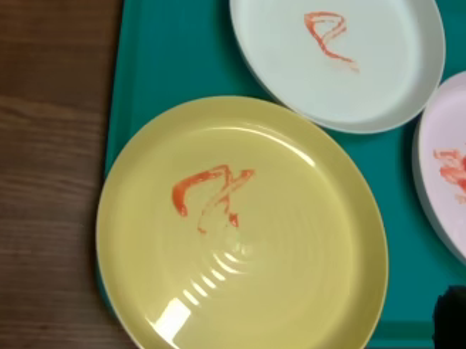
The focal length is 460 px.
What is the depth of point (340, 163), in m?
0.318
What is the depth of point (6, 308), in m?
0.256
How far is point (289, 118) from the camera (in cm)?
31.9
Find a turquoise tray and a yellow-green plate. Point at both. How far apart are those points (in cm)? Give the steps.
Turquoise tray: at (179, 64), depth ≈ 33.6 cm
Yellow-green plate: at (243, 241), depth ≈ 29.3 cm
Gap in the image plane ≈ 12.8 cm
Depth gap = 33.6 − 29.3 = 4.3 cm
Distance = √(gap in the image plane² + depth gap²) = √(12.8² + 4.3²) = 13.5 cm
